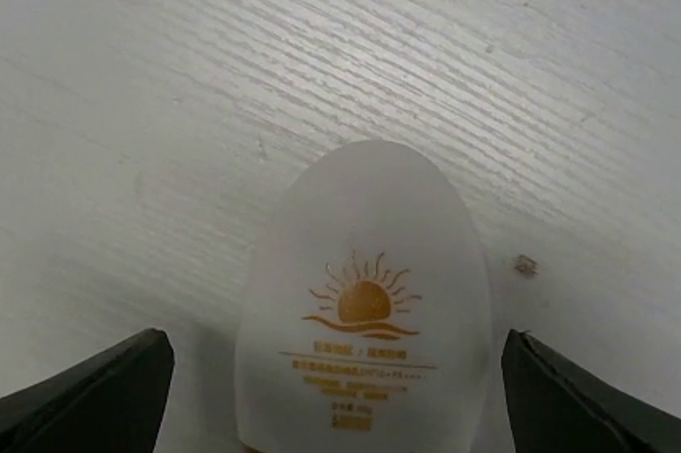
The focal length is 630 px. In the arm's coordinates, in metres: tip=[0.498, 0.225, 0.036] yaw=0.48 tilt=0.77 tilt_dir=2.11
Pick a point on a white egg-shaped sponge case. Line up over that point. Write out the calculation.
White egg-shaped sponge case: at (362, 315)
Going straight down, the gripper lands at: (335, 347)
Error right in the picture ≈ 0.006 m
Error up in the picture ≈ 0.008 m
Picture right, in the arm's axes = (cos(yaw), sin(yaw)) = (cos(0.48), sin(0.48)) = (0.887, 0.462)
Picture up, in the arm's axes = (-sin(yaw), cos(yaw)) = (-0.462, 0.887)
Move = error right × picture right + error up × picture up = 0.006 × (0.887, 0.462) + 0.008 × (-0.462, 0.887) = (0.002, 0.010) m
New position = tip + move = (0.498, 0.225) + (0.002, 0.010) = (0.500, 0.235) m
Length of the move = √(0.002² + 0.010²) = 0.010 m
Already lined up (within 0.02 m)? 0.010 < 0.02, so yes
